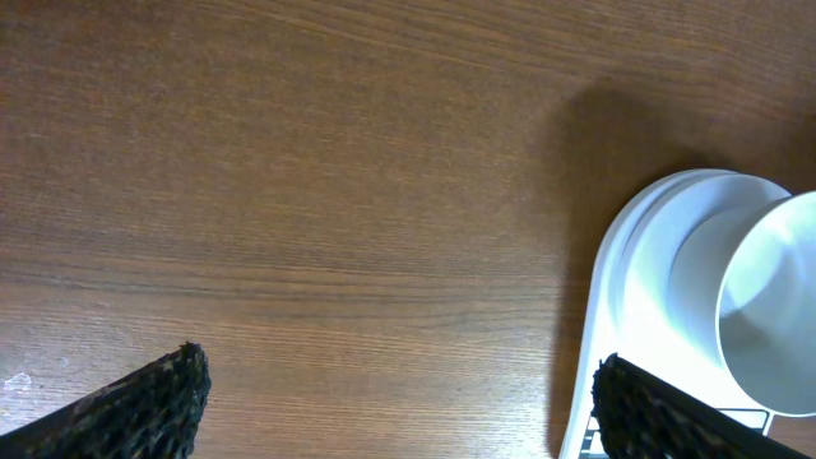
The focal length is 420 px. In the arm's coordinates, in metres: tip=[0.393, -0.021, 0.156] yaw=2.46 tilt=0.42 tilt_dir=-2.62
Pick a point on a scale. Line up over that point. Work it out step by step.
Scale: pixel (630, 330)
Spot straight below the gripper: (365, 266)
Offset right in the image ≈ 0.164 m
Offset up in the image ≈ -0.038 m
Image right, in the arm's axes = (cos(yaw), sin(yaw)) = (cos(2.46), sin(2.46)) = (-0.777, 0.630)
Image up, in the arm's axes = (-sin(yaw), cos(yaw)) = (-0.630, -0.777)
Move = offset right × image right + offset up × image up = 0.164 × (-0.777, 0.630) + (-0.038) × (-0.630, -0.777) = (-0.103, 0.133) m
Target = tip + move = (0.393, -0.021) + (-0.103, 0.133) = (0.290, 0.112) m
Length of the move = √((-0.103)² + 0.133²) = 0.168 m
Lined up before moving (within 0.02 m)? 0.168 ≥ 0.02, so no
